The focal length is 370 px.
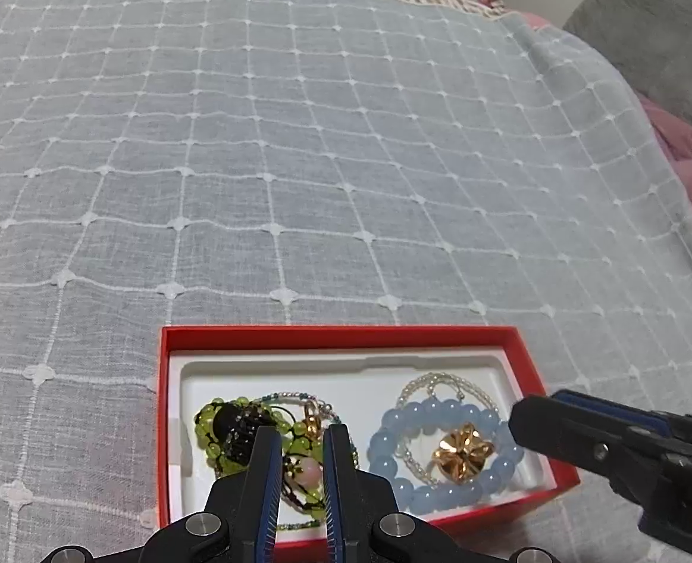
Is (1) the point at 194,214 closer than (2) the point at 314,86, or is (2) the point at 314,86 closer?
(1) the point at 194,214

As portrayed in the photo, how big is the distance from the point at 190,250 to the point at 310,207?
11.2cm

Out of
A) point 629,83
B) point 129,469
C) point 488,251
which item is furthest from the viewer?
point 629,83

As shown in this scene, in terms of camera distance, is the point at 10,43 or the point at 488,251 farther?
the point at 10,43

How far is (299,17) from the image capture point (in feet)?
2.095

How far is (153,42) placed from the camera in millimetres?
561

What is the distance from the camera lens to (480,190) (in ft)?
1.545

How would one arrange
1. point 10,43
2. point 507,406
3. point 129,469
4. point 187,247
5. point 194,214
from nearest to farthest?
1. point 129,469
2. point 507,406
3. point 187,247
4. point 194,214
5. point 10,43

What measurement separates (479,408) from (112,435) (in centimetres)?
18.1

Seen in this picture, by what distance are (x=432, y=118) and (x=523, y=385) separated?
1.535ft

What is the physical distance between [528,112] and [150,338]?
0.668m

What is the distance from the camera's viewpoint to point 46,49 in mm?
505

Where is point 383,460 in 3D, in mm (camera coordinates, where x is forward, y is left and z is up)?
(171, -17, -74)

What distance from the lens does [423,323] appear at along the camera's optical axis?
0.292m

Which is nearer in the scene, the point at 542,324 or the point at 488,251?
the point at 542,324

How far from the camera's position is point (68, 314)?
8.77 inches

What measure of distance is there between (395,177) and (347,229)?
122 mm

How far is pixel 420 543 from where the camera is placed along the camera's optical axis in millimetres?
71

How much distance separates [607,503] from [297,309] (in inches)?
9.39

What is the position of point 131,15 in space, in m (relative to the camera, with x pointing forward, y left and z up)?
(0.575, 0.347, 0.461)

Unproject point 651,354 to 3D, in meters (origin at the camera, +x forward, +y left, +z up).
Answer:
(0.335, -0.290, -0.060)

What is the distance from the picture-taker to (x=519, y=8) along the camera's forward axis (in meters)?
1.615

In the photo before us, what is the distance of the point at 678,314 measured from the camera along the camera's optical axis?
0.398 meters
